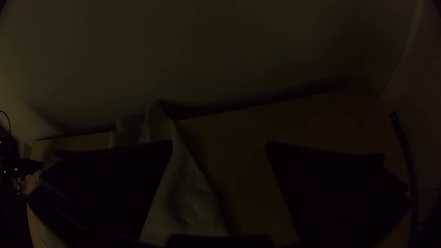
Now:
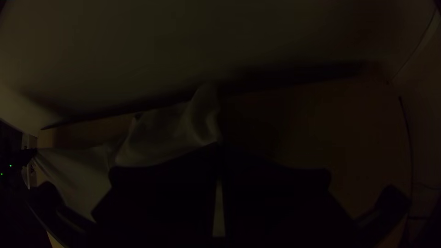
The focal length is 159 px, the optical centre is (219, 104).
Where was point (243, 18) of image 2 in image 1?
[213, 43]
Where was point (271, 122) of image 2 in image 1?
[243, 137]
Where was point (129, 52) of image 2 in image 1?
[121, 72]
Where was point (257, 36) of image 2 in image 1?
[228, 59]
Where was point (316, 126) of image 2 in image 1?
[290, 140]
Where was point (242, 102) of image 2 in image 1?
[217, 121]
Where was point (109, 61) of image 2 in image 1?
[104, 79]
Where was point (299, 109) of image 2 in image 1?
[272, 124]
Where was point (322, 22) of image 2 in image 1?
[288, 41]
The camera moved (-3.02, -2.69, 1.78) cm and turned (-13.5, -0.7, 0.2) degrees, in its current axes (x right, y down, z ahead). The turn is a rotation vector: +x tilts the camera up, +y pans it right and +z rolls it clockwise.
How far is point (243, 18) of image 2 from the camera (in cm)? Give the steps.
In image 1: (213, 43)
Lens distortion: too large to triangulate
Depth ≈ 14.2 cm
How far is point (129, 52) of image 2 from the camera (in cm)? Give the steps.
In image 1: (121, 72)
Lens distortion: too large to triangulate
Depth ≈ 16.1 cm
